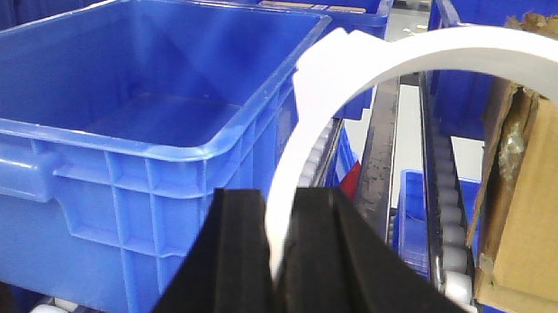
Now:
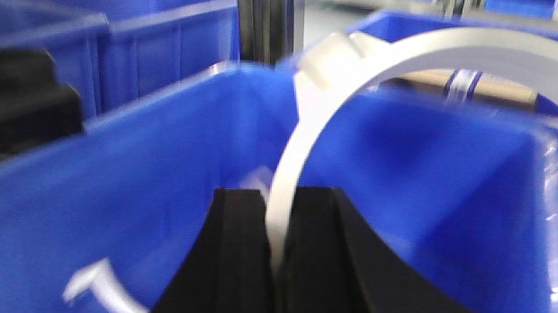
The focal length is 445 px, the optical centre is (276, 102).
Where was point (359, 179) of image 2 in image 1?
[229, 69]
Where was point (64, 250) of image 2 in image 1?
[19, 106]
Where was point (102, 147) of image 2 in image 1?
[37, 38]
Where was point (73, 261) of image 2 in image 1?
[25, 116]
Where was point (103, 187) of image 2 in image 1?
[40, 67]
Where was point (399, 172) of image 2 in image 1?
[253, 59]
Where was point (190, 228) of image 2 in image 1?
[108, 115]
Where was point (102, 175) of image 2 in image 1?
[39, 59]
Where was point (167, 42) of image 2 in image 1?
out of view
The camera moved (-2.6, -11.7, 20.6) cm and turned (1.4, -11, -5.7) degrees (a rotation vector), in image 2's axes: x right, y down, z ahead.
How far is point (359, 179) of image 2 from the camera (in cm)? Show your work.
Same point in image 1: (229, 69)
Lens distortion: small
With the camera's turn undone = (229, 69) rotated by (-1.4, 11, 5.7) degrees = (318, 80)
Disparity in y = 80 − 179 = -99 px
Pixels from centre = 80 − 102 = -22 px
Depth = (focal length × move down − pixels from centre × move ahead) ÷ disparity = (445 × (-11.7) − (-22) × 20.6) ÷ (-99) = (-5206.5 − (-453.2)) ÷ (-99) = -4753.3 ÷ (-99) = 48.0 cm
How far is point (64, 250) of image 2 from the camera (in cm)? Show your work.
Same point in image 1: (19, 106)
Lens distortion: small
With the camera's turn undone = (19, 106) rotated by (-1.4, 11, 5.7) degrees = (123, 97)
Disparity in y = 97 − 250 = -153 px
Pixels from centre = 97 − 102 = -5 px
Depth = (focal length × move down − pixels from centre × move ahead) ÷ disparity = (445 × (-11.7) − (-5) × 20.6) ÷ (-153) = (-5206.5 − (-103)) ÷ (-153) = -5103.5 ÷ (-153) = 33.4 cm
